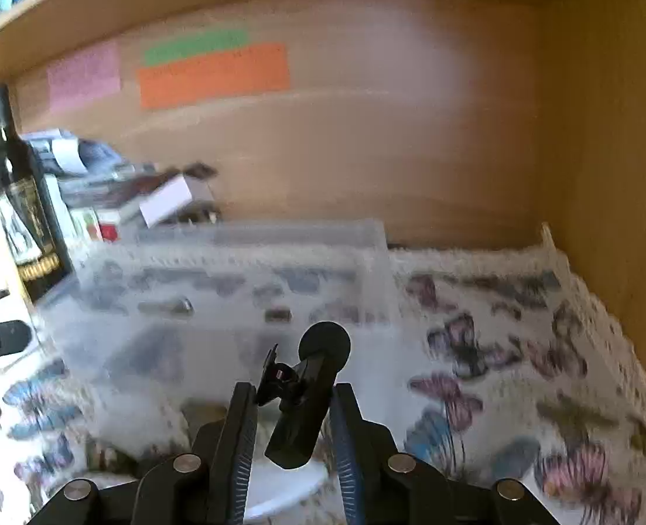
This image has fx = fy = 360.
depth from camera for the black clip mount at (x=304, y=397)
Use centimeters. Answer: I'd estimate 11.0 cm.
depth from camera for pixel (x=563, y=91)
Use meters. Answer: 0.299 m, roughly.
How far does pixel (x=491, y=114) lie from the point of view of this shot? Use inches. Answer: I'd estimate 15.0 in.
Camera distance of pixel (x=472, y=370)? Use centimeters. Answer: Estimated at 24.4 cm.
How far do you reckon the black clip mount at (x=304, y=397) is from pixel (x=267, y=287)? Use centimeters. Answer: They're about 25.6 cm apart.
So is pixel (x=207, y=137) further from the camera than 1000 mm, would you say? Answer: No
